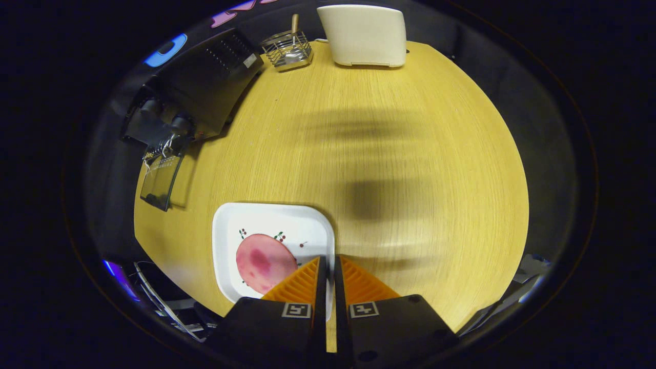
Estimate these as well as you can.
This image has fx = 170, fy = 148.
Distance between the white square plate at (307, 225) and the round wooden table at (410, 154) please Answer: The distance is about 13.0 cm.
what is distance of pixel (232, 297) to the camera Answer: Around 14.3 cm.
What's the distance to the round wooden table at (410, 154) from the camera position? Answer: Looks like 15.3 cm.
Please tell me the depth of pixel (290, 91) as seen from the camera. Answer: About 22.5 cm.
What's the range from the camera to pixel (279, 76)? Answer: It's roughly 25.5 cm from the lens.
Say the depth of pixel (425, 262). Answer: 12.2 cm or so.
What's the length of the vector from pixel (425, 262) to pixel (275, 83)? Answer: Looks like 38.7 cm.
